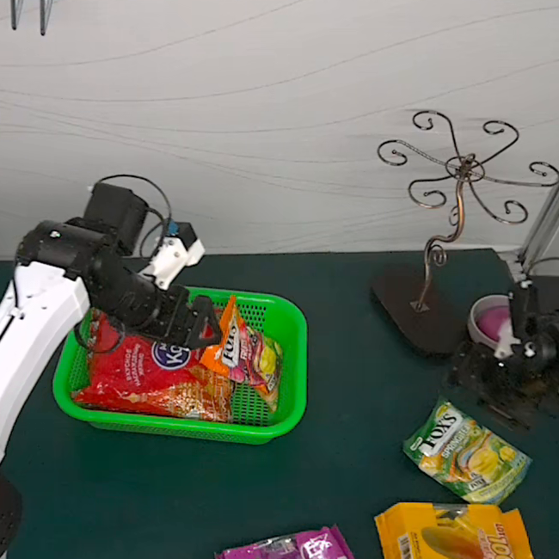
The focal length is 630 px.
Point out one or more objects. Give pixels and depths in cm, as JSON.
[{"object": "black metal jewelry stand", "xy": [412, 298], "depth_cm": 113.3}]
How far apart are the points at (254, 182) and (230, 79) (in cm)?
21.0
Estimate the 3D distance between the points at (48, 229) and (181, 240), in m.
0.193
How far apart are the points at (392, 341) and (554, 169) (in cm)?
38.2
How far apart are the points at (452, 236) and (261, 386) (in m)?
0.379
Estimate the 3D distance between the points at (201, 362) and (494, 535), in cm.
46.1
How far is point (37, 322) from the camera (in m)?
0.543
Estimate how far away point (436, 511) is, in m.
0.846
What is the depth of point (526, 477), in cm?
93.7
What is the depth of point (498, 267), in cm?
124.4
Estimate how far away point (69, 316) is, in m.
0.573
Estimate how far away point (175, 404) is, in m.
0.941
